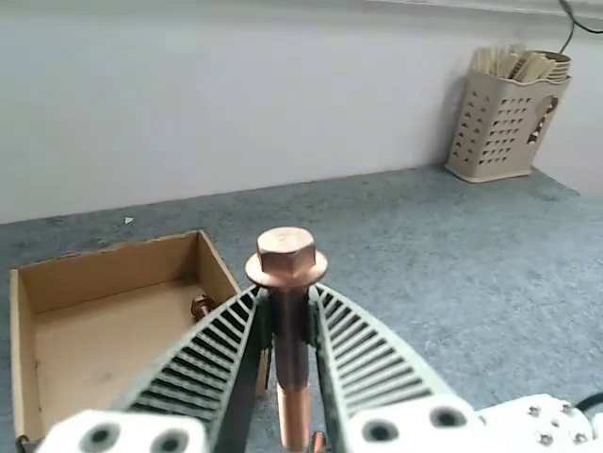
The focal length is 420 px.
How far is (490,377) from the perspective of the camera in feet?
1.157

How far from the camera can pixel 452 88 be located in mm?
633

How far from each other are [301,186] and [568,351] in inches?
14.14

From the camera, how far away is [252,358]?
10.4 centimetres

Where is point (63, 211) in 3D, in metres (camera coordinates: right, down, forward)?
(-0.263, -0.016, 0.473)

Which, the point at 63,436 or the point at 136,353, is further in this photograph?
the point at 136,353

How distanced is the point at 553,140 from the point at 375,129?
408 millimetres

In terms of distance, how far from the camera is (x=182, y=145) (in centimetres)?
49.4

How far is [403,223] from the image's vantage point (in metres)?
0.542

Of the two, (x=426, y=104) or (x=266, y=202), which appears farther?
(x=426, y=104)

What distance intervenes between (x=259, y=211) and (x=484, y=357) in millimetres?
292

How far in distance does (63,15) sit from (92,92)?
0.071 m

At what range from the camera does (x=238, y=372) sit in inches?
3.58

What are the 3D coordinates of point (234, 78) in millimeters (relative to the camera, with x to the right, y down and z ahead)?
(-75, -166, 479)

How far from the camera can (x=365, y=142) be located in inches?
24.16

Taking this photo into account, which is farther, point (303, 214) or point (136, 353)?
point (303, 214)

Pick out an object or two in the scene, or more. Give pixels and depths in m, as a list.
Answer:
- beige perforated basket [504, 124]: 0.623 m
- white wall [236, 93]: 0.490 m
- copper bolt [287, 330]: 0.118 m

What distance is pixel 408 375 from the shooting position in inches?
3.41
